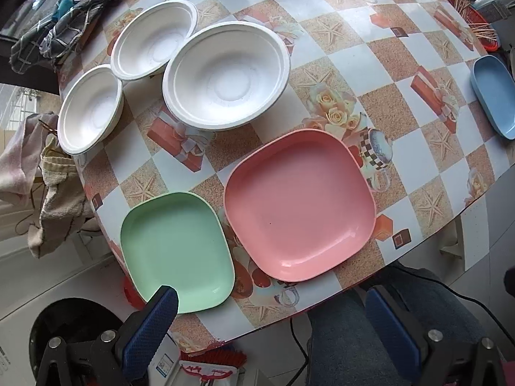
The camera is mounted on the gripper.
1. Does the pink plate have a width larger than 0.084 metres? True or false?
true
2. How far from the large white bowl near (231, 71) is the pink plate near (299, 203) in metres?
about 0.186 metres
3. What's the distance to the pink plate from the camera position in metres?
about 0.247 metres
